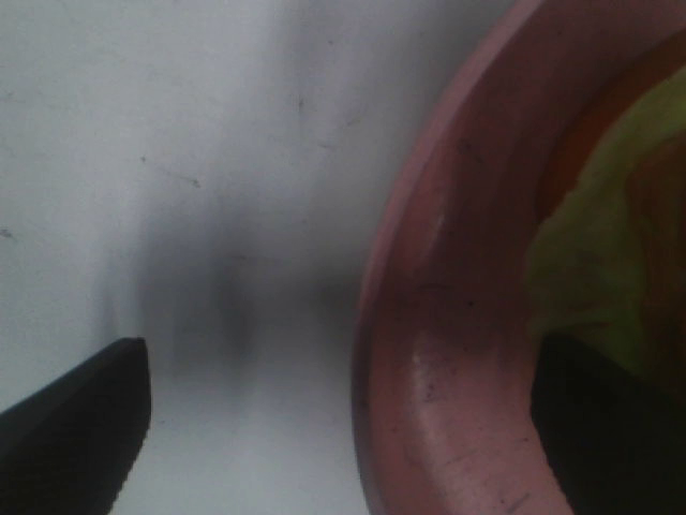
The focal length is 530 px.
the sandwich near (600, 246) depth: 112 mm
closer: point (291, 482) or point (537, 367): point (537, 367)
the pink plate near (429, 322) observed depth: 123 mm
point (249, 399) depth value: 140 mm
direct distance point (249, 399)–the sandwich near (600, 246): 92 mm
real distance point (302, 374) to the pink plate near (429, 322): 38 mm
